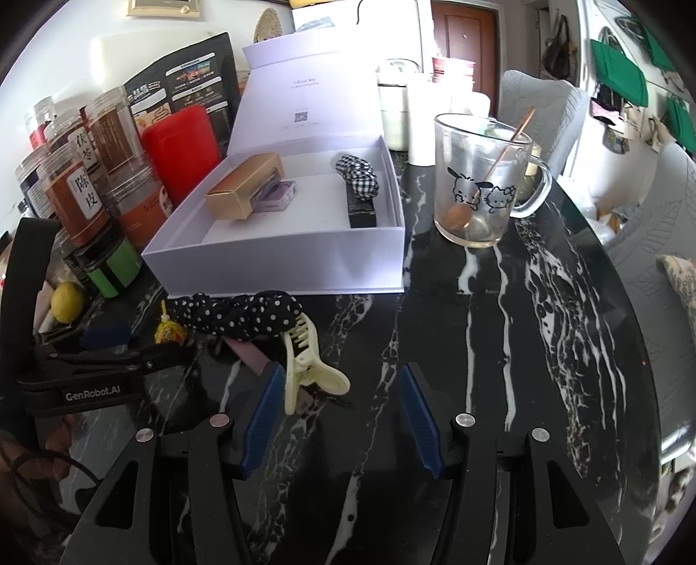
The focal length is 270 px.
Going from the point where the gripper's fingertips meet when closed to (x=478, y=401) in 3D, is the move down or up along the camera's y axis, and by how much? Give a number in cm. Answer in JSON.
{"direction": "down", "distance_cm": 2.7}

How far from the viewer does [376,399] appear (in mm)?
150

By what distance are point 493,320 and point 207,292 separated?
9.24 inches

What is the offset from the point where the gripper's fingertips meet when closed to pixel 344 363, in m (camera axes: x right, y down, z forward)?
(0.000, 0.007, 0.039)

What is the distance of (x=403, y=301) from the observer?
19.5cm

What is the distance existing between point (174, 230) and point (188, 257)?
0.076 meters

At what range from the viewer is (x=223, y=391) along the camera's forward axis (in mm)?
162

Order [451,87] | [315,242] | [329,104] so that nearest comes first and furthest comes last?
[315,242] < [329,104] < [451,87]

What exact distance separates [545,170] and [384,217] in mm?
171

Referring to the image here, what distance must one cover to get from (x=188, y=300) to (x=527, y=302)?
10.20 inches

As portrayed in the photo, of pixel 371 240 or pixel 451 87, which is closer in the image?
pixel 371 240

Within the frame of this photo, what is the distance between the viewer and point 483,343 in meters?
0.163

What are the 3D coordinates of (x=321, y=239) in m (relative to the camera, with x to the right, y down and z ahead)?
(-0.013, -0.037, 0.169)

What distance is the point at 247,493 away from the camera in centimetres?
11.7

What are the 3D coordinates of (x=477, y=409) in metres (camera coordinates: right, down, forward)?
(0.081, 0.067, 0.136)

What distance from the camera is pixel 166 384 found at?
0.167m

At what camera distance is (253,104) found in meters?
0.327

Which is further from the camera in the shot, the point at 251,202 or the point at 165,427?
the point at 251,202

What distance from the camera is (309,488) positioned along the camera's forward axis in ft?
0.389

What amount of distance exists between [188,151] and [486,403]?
0.403 m

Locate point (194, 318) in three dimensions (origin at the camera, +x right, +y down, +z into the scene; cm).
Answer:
(-10.1, 1.5, 16.3)

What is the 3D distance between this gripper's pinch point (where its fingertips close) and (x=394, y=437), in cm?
5.1

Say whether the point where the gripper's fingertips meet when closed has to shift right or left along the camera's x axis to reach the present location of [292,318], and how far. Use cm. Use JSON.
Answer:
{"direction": "left", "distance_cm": 3.0}

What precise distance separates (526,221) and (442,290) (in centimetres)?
16.6

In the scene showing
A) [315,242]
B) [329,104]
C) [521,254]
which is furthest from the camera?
[329,104]

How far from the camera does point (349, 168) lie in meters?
0.257

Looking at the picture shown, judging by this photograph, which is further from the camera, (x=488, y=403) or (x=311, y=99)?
(x=311, y=99)
